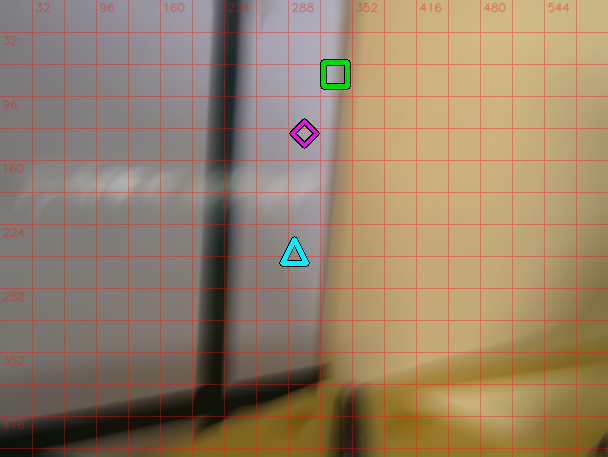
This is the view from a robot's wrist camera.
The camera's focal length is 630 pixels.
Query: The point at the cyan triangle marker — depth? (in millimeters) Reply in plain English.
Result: The point at the cyan triangle marker sits 93 mm from the camera.
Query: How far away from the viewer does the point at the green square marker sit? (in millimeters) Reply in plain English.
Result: From the viewpoint of this photo, the point at the green square marker is 92 mm away.
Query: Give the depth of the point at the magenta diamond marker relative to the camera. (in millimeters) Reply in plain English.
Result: The camera is separated from the point at the magenta diamond marker by 91 mm.
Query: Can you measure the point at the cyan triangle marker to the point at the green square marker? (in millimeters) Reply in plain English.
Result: The estimated distance from the point at the green square marker to the point at the cyan triangle marker is 27 mm.
